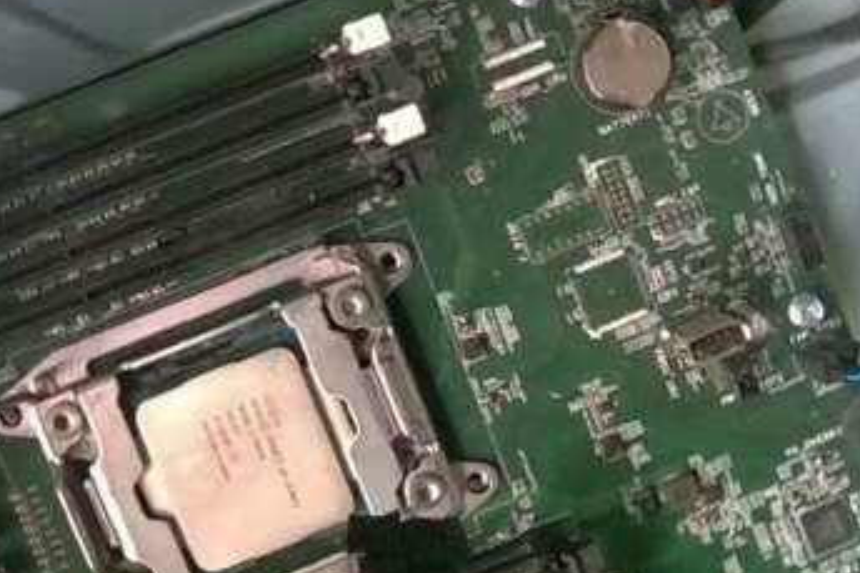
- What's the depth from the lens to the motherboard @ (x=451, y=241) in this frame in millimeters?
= 233
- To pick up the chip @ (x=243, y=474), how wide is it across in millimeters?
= 43
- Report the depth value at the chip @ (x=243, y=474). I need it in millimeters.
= 224
